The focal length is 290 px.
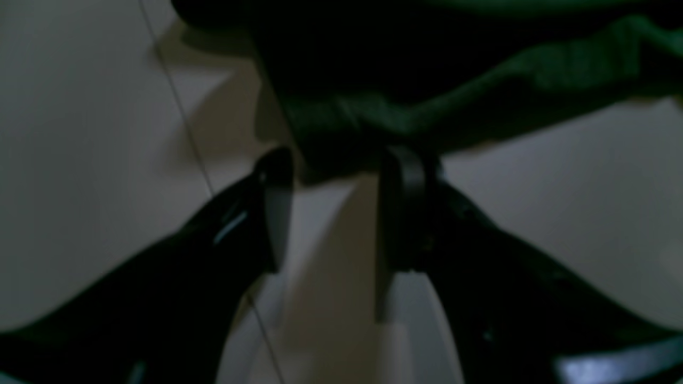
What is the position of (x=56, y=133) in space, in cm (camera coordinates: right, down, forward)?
(-14.0, -2.9, 13.7)

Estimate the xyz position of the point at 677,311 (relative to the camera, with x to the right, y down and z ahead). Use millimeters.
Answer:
(120, 43, 102)

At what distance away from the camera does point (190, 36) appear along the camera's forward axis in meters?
0.142

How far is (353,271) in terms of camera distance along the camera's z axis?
0.115 m

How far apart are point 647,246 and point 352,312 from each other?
115 millimetres

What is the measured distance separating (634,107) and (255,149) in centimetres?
16.0

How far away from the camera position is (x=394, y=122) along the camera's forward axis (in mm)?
113

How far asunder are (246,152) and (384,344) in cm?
9.7

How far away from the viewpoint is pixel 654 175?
112 mm

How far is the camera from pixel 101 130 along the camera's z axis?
0.136 metres

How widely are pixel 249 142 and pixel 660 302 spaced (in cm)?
17.2

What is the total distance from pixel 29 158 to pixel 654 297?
272 millimetres

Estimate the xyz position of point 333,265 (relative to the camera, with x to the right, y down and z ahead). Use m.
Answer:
(-0.006, 0.028, 0.116)

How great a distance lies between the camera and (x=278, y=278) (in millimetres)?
117

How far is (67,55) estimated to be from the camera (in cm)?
14.6

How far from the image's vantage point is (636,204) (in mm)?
111

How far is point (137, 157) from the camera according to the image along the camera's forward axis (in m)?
0.132

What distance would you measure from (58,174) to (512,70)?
0.204 m
